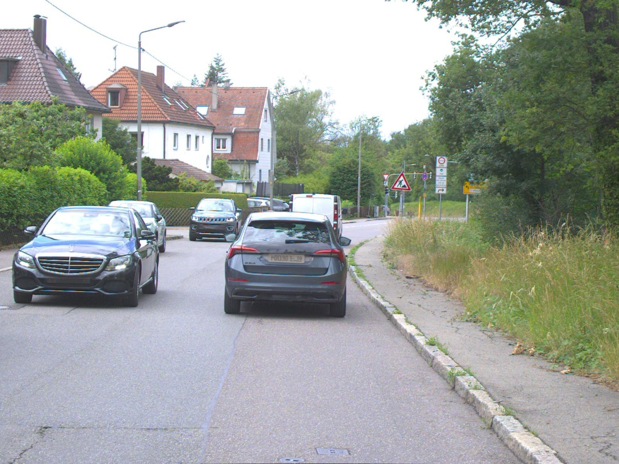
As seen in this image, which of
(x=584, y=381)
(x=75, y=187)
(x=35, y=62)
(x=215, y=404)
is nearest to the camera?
(x=215, y=404)

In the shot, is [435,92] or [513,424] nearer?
[513,424]

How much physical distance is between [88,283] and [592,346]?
8.44 metres

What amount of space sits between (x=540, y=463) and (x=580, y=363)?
486 cm

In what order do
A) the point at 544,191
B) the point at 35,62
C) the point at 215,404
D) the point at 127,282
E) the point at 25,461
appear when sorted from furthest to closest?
the point at 35,62
the point at 544,191
the point at 127,282
the point at 215,404
the point at 25,461

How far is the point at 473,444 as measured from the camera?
9032 millimetres

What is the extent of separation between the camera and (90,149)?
45861mm

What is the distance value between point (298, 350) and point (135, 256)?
5.28 meters

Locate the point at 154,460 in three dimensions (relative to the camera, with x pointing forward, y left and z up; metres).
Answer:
(8.04, 0.94, -1.38)

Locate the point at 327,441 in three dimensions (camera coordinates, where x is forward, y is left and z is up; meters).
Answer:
(8.87, -0.12, -1.39)

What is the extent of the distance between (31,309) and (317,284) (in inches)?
157

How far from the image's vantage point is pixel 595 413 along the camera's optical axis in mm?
9835

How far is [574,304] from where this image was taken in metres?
13.5

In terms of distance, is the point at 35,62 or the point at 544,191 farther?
the point at 35,62

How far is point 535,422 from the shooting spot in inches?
366

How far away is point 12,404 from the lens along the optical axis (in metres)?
10.1

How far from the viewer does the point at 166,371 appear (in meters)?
12.1

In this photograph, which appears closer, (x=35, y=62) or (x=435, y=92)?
(x=435, y=92)

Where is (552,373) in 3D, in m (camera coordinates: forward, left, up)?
(12.33, -2.25, -1.30)

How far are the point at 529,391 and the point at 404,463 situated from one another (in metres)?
2.98

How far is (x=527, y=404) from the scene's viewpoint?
10076mm

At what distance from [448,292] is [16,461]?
16.3 m

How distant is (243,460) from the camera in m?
8.15
